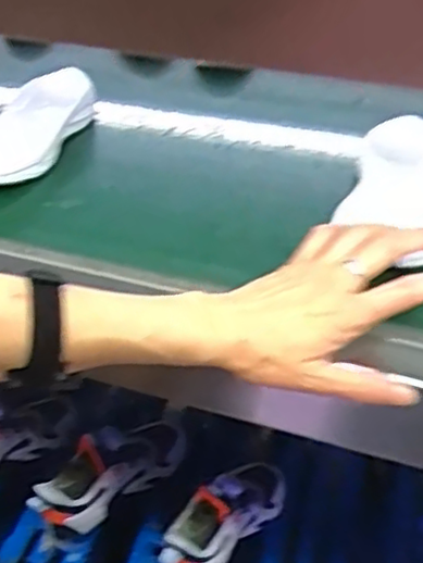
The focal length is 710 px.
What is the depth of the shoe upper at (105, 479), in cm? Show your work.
Edge pixels: (42, 519), (177, 422)
True size ~ 19.5 cm
Size in the image = sqrt((177 - 42)**2 + (519 - 422)**2) = 166 px
Depth = focal length * true size / size in the image = 710 * 19.5 / 166 = 83.4 cm
